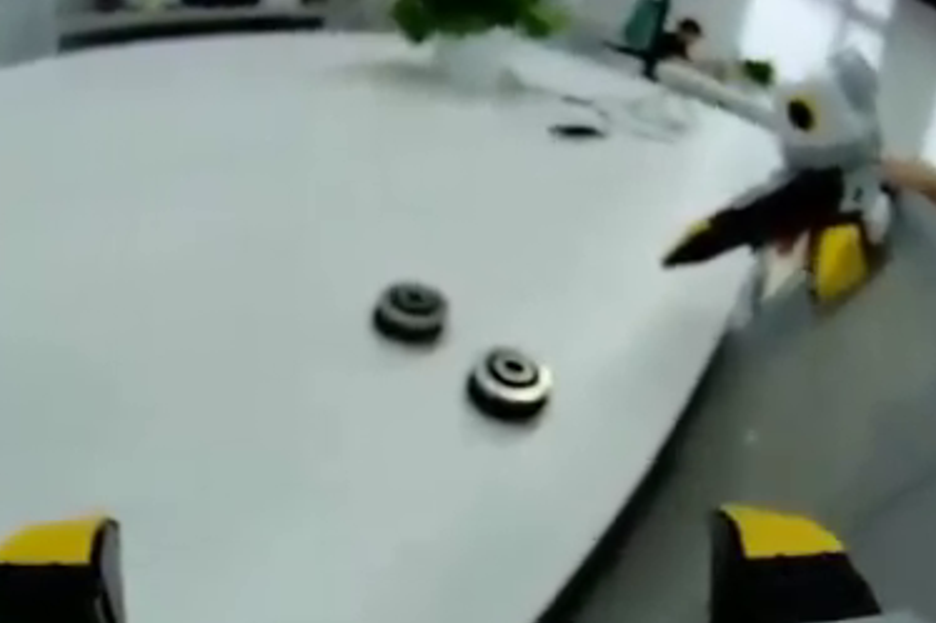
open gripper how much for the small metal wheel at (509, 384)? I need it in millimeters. Looks like 40mm.
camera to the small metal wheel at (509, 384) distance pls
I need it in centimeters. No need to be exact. The camera is 26cm from the small metal wheel at (509, 384).
